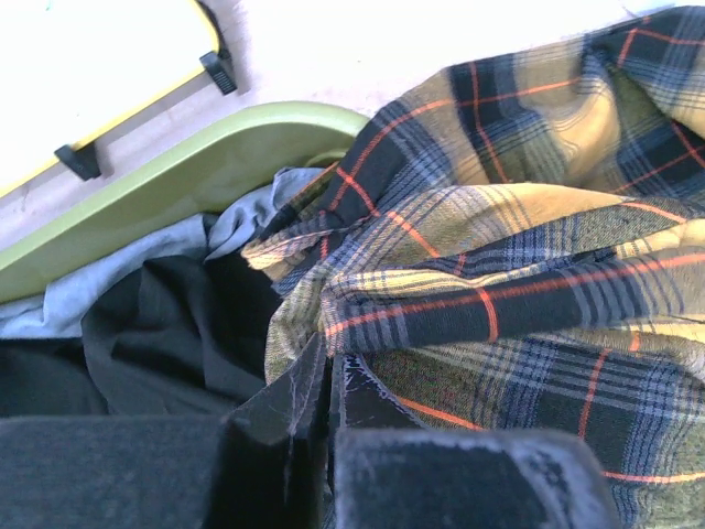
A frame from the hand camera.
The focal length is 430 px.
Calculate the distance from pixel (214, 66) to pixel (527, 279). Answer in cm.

My estimate is 29.2 centimeters.

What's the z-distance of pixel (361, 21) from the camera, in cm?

32.2 centimeters, roughly.

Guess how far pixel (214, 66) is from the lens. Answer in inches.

12.3 inches from the camera.

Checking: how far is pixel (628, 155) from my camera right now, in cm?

Maybe 27.4 centimeters.

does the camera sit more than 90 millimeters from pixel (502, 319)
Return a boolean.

True

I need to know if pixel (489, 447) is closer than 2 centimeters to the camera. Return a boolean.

False

